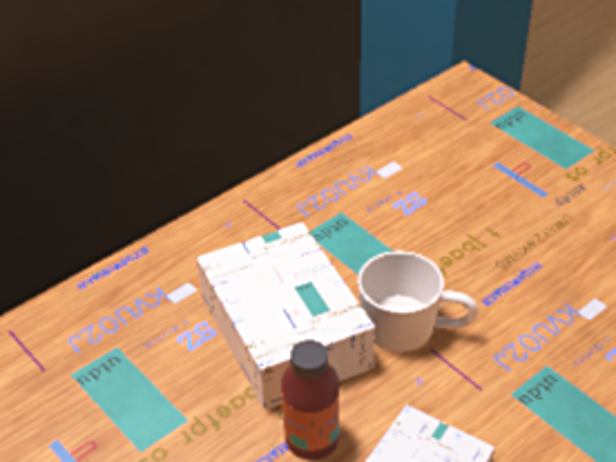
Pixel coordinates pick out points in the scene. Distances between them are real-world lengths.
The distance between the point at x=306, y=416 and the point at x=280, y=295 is 0.140 m.
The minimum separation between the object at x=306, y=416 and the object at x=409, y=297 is 0.089 m.
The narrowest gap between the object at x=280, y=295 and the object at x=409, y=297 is 0.007 m.
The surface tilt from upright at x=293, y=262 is 90 degrees.
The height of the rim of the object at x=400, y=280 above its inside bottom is 0.054 m.
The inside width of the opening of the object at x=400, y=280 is 0.073 m.
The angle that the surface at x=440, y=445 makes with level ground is 0 degrees.
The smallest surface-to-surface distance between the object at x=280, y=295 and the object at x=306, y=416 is 0.021 m.
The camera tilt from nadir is 47 degrees.
